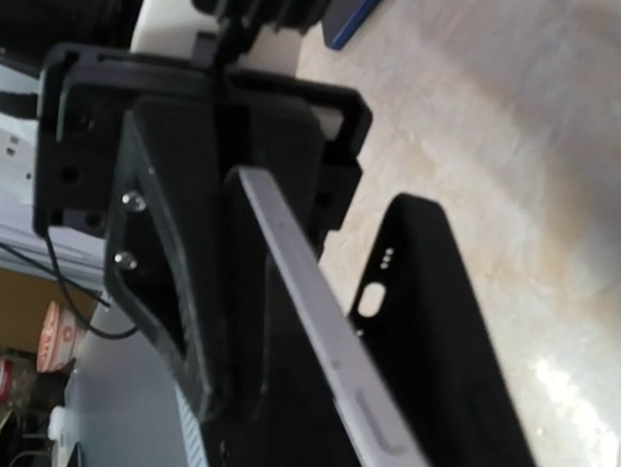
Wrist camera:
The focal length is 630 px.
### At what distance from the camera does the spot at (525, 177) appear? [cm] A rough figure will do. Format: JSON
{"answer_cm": 26}

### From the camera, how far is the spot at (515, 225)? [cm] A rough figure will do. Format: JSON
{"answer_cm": 26}

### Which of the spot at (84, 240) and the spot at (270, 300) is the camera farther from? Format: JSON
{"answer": "spot at (84, 240)"}

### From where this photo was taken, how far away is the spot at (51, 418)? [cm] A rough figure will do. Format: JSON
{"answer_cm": 97}

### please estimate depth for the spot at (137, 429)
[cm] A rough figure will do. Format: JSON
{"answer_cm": 62}

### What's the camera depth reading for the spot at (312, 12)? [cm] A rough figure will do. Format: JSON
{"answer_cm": 15}

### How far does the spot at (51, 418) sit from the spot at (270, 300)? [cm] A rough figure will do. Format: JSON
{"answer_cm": 99}

